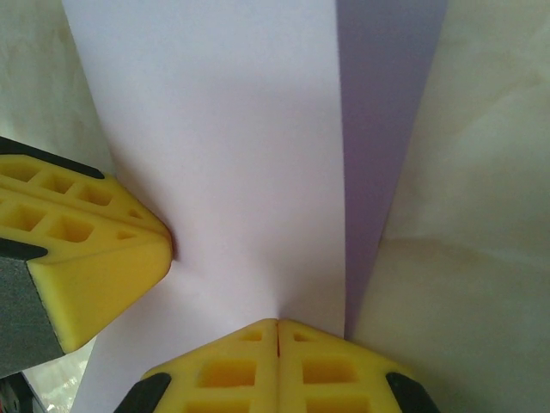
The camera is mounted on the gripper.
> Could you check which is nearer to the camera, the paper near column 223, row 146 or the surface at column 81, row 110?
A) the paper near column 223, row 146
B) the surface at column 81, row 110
A
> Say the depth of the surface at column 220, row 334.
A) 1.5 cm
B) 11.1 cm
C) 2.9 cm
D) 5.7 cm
B
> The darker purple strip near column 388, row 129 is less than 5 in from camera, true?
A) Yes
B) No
A
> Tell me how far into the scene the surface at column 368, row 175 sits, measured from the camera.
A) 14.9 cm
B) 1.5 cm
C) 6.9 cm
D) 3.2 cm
C
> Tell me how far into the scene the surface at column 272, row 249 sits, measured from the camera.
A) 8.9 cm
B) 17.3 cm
A
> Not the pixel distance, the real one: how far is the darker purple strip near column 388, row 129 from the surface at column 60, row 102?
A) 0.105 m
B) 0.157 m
B
